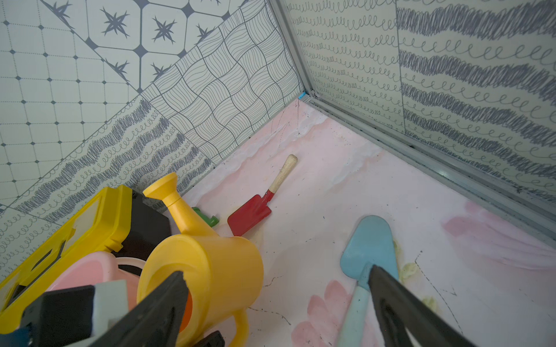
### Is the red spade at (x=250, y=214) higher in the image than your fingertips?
yes

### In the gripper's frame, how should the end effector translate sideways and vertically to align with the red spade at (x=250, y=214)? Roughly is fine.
left by 6 cm / down by 19 cm

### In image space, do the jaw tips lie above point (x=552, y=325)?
yes

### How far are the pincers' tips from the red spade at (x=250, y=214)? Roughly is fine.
34 cm

